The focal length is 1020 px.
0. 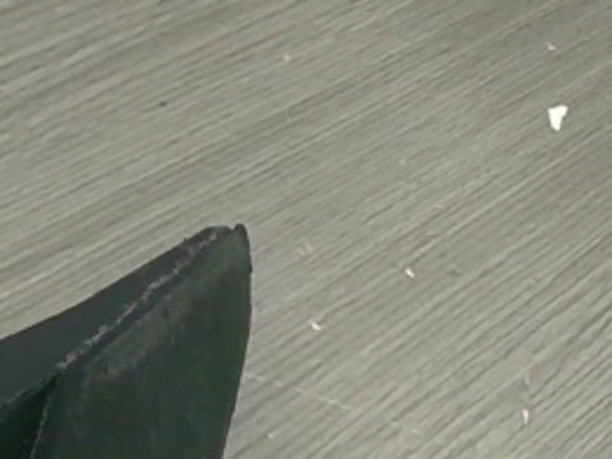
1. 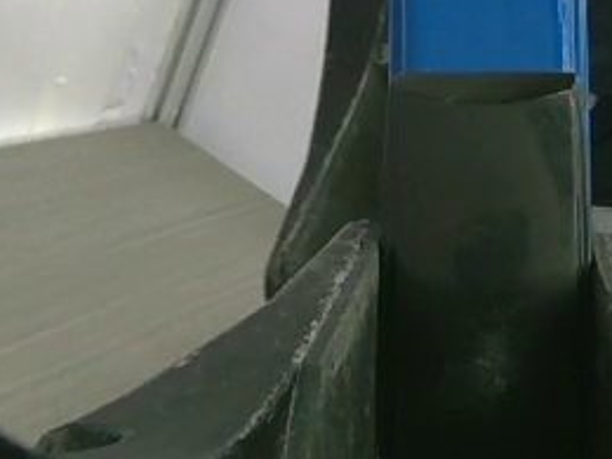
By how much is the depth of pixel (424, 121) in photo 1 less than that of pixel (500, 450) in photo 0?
0.178 m

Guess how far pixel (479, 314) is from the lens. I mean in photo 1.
Around 0.126 m

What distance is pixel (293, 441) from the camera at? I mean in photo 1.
Around 0.086 m

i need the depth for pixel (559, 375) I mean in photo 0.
Around 0.320 m

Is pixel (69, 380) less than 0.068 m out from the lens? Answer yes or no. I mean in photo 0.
No

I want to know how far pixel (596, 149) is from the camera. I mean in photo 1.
Around 0.296 m

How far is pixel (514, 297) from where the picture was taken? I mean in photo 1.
Around 0.125 m

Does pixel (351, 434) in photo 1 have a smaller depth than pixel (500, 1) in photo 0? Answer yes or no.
Yes

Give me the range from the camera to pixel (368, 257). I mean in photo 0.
Around 0.313 m

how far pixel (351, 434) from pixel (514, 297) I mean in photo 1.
Around 0.027 m

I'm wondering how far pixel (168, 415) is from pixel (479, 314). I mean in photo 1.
Around 0.053 m

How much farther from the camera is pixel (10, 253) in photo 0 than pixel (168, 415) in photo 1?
0.204 m

